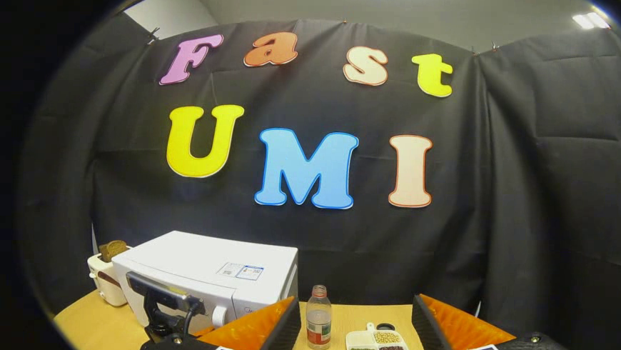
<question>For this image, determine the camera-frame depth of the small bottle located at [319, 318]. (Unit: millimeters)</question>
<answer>Approximately 395 mm.</answer>
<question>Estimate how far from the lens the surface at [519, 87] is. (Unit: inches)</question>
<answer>Approximately 22.6 in.</answer>
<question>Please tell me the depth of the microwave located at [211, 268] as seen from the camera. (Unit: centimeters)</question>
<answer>Approximately 39.5 cm.</answer>
